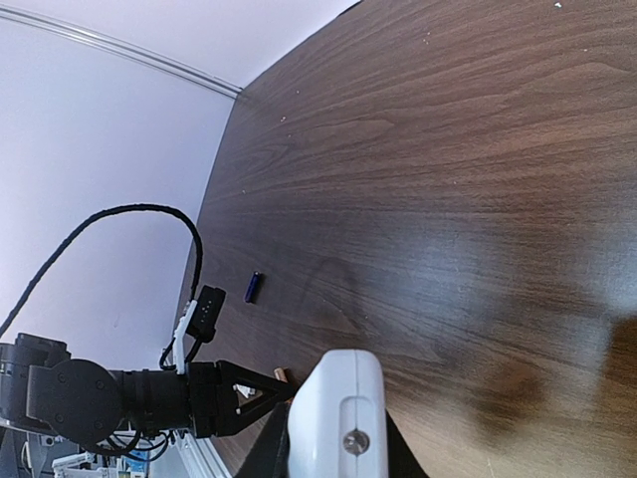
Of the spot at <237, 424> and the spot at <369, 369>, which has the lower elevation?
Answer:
the spot at <237, 424>
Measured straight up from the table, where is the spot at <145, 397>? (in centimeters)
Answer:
about 14.5 centimeters
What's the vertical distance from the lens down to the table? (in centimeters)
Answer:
about 19.4 centimeters
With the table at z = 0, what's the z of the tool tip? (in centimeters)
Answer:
about 12.7 centimeters
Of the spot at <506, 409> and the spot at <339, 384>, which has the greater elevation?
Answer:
the spot at <339, 384>
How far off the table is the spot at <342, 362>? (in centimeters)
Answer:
about 14.4 centimeters
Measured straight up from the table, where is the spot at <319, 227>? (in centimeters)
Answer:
about 0.0 centimeters
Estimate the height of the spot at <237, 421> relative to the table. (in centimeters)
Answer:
about 6.9 centimeters
